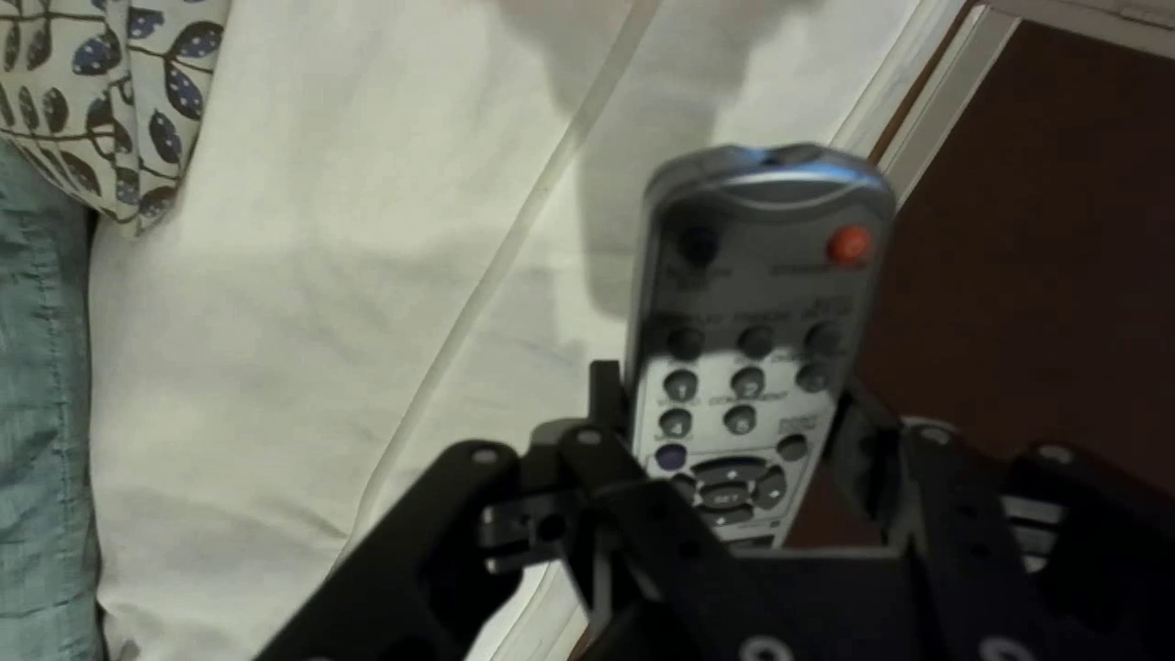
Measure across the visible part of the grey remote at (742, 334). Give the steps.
Physical span ≈ 5.0 cm
Edge pixels: (632, 305), (854, 365)
Span in pixels = √((854 - 632)² + (365 - 305)²) = 230 px
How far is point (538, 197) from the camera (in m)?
0.262
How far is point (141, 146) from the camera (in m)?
0.256
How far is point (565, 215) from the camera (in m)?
0.266
